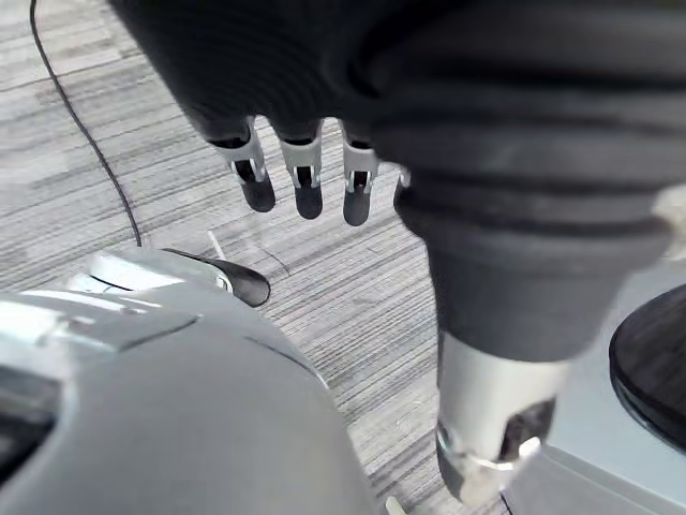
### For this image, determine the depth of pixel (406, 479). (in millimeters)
587 millimeters.

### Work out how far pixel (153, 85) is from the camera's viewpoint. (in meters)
0.522 meters.

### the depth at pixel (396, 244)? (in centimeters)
62.0 centimeters.

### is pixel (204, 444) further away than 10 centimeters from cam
Nope.

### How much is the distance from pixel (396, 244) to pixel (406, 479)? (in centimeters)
42.9 centimeters.

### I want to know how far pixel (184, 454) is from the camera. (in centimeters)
7.4 centimeters.

